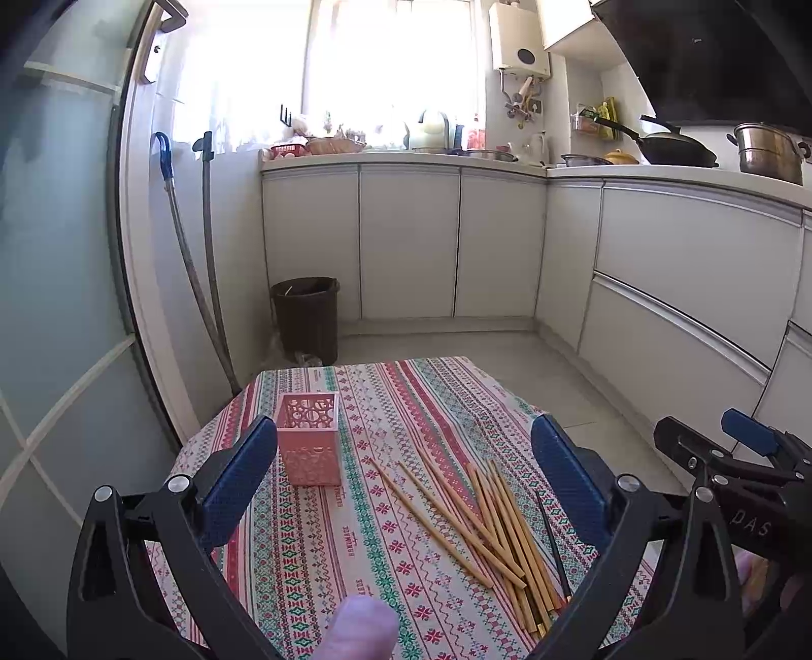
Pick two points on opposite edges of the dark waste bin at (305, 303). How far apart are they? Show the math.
Physical size ~ 22.1 cm
Edge pixels: (276, 319), (337, 321)
Apparent size = sqrt((337 - 276)**2 + (321 - 319)**2) = 61 px
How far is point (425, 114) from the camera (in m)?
1.287
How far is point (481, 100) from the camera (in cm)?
146.5
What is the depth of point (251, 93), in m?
0.809
